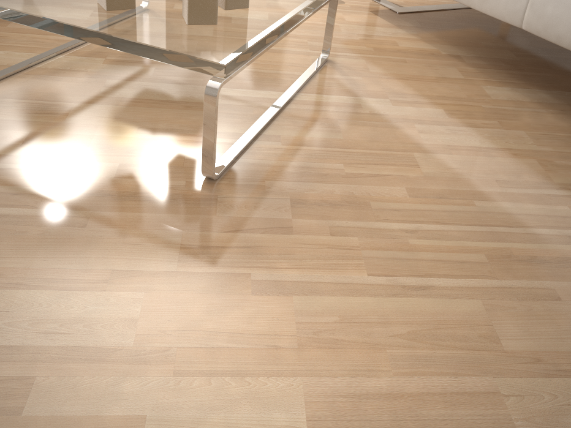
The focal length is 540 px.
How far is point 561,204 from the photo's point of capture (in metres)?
1.16

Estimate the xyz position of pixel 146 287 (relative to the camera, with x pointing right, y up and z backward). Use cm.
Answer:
(-21, -11, -86)

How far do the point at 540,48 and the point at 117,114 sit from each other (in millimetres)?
1601

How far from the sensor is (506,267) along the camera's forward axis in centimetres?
98

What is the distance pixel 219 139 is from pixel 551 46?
4.93 ft

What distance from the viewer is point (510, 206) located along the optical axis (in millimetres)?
1134

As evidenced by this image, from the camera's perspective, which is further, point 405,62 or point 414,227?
point 405,62

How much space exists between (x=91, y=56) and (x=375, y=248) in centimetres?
102

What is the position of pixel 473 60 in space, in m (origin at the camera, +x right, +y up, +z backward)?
(0.65, 0.53, -1.80)

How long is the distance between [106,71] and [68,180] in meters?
0.51

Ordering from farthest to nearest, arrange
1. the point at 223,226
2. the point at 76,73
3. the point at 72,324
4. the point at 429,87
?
1. the point at 429,87
2. the point at 76,73
3. the point at 223,226
4. the point at 72,324

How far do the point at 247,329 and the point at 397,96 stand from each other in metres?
0.92

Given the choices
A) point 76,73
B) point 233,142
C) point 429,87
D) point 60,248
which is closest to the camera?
point 60,248

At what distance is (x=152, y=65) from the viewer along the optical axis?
4.90 ft

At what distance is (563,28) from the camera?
1398 millimetres

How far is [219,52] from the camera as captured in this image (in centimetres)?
99

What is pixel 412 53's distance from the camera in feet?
5.87

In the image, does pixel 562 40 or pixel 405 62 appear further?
pixel 405 62

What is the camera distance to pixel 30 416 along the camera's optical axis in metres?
0.69

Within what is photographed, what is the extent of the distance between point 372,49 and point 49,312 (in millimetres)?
1353

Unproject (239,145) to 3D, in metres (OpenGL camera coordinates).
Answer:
(-0.10, 0.15, -1.19)

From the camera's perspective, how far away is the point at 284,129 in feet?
4.22

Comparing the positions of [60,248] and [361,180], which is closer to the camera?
[60,248]
